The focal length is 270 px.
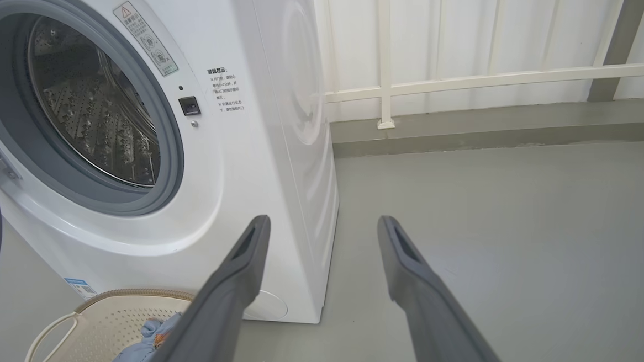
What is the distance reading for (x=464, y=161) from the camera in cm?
94.8

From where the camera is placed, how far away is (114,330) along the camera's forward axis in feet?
1.705

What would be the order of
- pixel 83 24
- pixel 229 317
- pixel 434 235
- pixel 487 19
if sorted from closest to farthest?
pixel 229 317 < pixel 83 24 < pixel 434 235 < pixel 487 19

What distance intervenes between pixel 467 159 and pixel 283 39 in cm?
81.4

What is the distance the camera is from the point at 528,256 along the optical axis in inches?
23.19

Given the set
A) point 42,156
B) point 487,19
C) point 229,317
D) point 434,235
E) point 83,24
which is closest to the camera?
point 229,317

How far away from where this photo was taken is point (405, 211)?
777 mm

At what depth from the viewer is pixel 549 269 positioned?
0.555 metres

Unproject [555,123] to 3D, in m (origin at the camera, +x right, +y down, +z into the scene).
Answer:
(0.800, -0.196, 0.945)

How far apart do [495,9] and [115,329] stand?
1.349 metres

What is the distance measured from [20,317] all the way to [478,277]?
43.75 inches

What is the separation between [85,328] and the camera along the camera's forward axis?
48.0 centimetres

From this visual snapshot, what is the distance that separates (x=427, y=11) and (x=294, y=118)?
803 millimetres

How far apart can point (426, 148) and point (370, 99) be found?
0.952 feet

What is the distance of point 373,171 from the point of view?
986 mm

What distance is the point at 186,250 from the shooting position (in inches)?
17.35

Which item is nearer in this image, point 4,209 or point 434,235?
point 4,209

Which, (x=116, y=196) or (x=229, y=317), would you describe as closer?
(x=229, y=317)

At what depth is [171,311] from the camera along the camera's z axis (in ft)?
1.661

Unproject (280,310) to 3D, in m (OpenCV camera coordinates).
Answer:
(-0.077, 0.238, 0.500)

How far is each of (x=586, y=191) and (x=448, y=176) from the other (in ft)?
1.125

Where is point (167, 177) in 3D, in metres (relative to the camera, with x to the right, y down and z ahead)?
(-0.220, -0.004, 0.381)

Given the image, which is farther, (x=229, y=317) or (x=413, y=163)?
(x=413, y=163)
